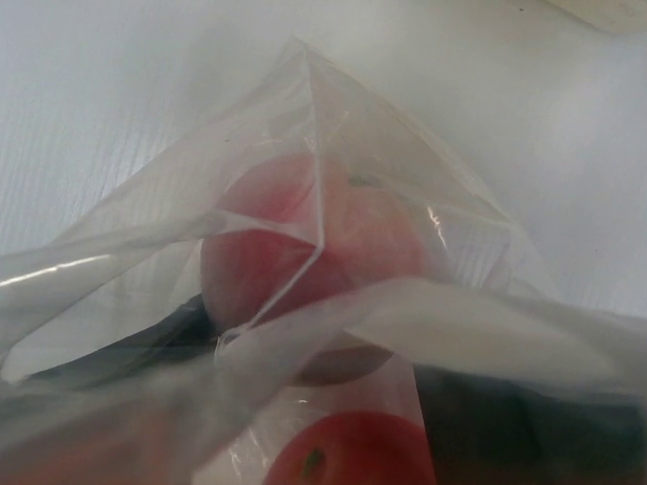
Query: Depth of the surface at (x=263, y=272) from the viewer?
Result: 11.5 cm
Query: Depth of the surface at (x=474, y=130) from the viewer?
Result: 16.6 cm
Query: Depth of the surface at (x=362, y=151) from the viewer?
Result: 16.3 cm
